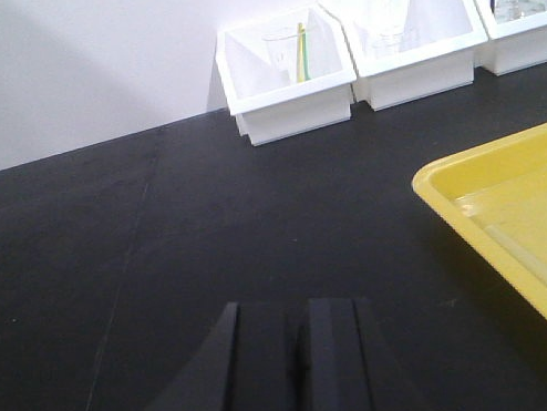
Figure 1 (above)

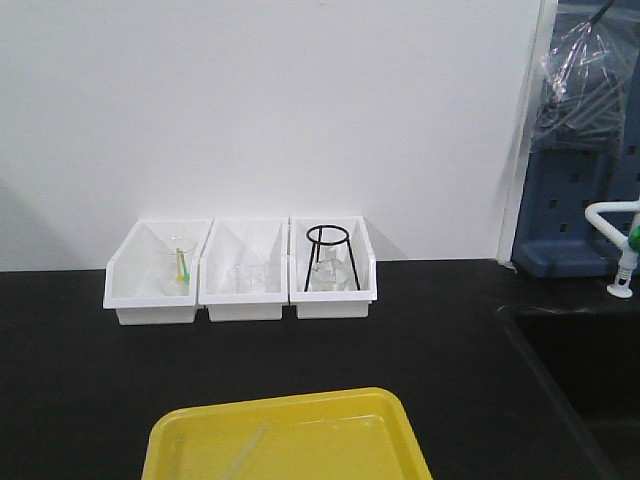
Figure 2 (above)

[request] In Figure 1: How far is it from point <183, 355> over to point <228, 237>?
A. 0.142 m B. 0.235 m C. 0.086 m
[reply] A
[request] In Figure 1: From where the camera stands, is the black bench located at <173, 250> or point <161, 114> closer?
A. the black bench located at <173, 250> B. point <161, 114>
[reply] A
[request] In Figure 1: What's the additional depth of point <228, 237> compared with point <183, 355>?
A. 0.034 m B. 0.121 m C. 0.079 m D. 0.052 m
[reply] B
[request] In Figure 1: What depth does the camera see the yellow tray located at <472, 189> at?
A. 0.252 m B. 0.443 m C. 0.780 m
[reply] B
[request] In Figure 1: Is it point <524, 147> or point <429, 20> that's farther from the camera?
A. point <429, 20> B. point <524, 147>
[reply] A
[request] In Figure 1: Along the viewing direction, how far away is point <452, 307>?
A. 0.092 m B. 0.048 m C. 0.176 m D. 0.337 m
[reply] D
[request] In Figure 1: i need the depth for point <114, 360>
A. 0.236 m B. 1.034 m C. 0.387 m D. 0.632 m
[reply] C
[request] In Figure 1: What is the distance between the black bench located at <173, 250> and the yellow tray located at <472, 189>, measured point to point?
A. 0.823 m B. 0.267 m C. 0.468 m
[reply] B
